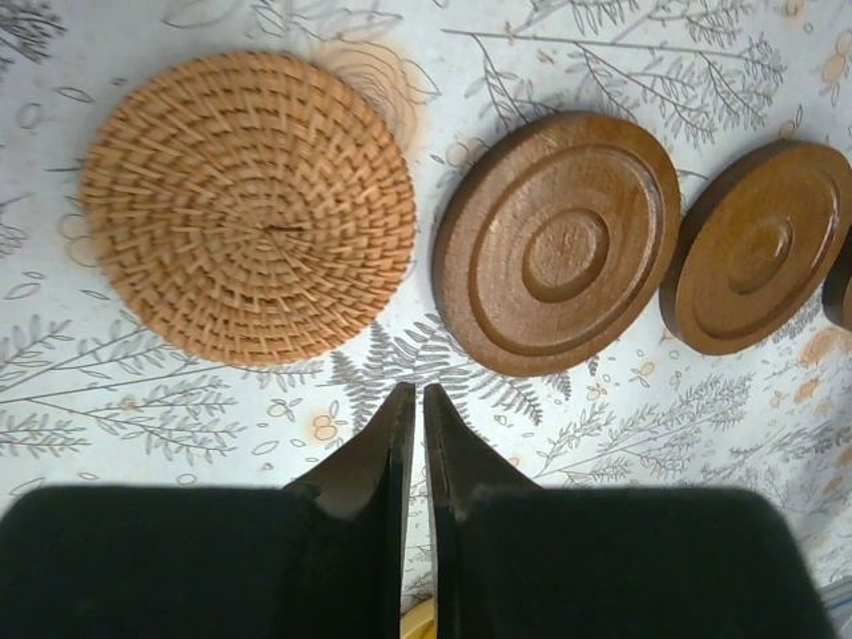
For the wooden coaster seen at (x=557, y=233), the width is 105 mm.
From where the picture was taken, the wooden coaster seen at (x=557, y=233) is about 203 mm away.
